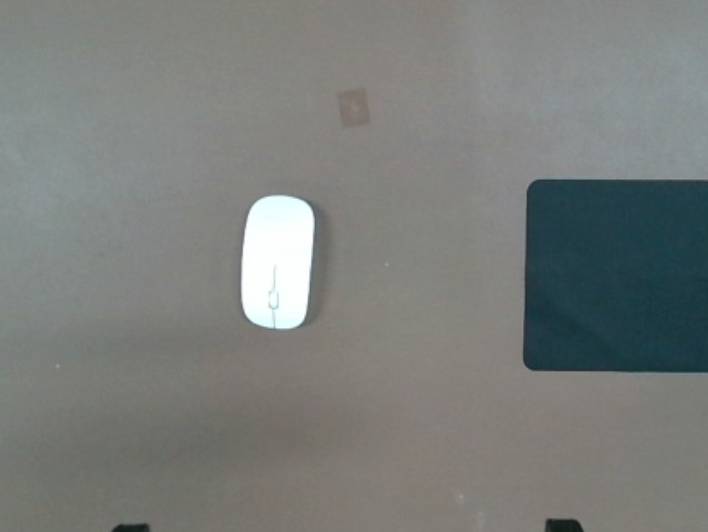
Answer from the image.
Point (89, 166) appears at a camera distance of 58.5 centimetres.
The camera is separated from the mouse at (277, 262) by 56.3 centimetres.
A straight line from point (539, 219) to point (89, 166) would be 38.7 centimetres long.
Relative to the camera, point (539, 219) sits at a depth of 55.0 centimetres.
The vector from the mouse at (277, 262) to point (221, 216) has a length of 6.5 centimetres.
The estimated depth of point (211, 124) from the camera is 57.1 centimetres.
Along the camera's viewing axis, point (41, 462) is 61.4 centimetres out.
